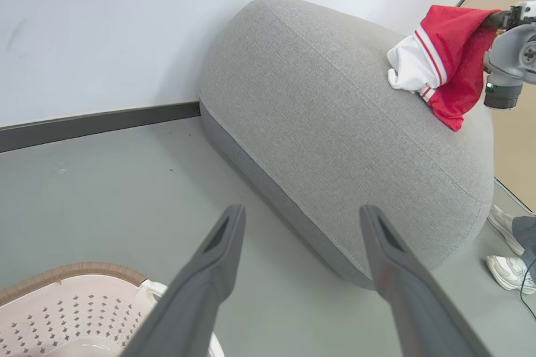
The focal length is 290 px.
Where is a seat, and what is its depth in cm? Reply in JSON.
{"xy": [332, 116], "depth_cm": 43.1}
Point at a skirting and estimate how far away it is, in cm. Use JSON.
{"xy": [67, 127], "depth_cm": 46.5}
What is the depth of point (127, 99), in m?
0.514
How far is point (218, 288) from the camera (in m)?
0.084
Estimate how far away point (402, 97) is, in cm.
43.2
